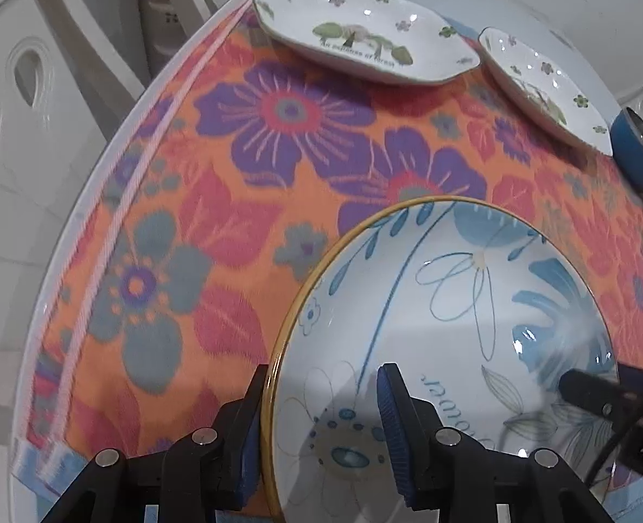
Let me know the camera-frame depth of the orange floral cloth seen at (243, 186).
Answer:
The range from the camera to the orange floral cloth seen at (243, 186) is 161 mm.
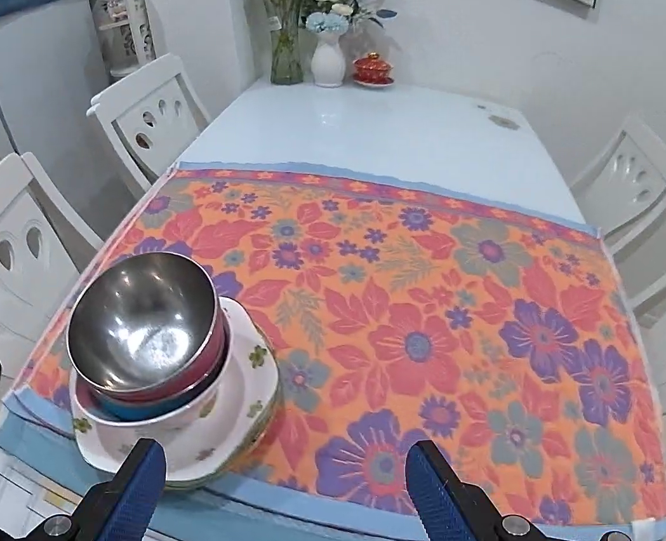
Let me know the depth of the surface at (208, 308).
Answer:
The range from the camera to the surface at (208, 308) is 261 mm.
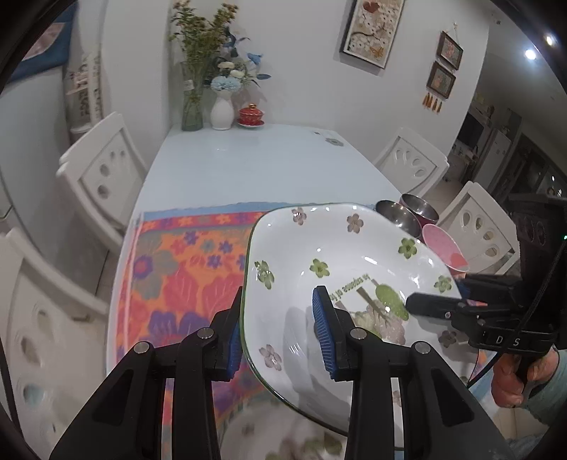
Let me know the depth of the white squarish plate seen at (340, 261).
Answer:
The range from the camera to the white squarish plate seen at (340, 261) is 163 mm.
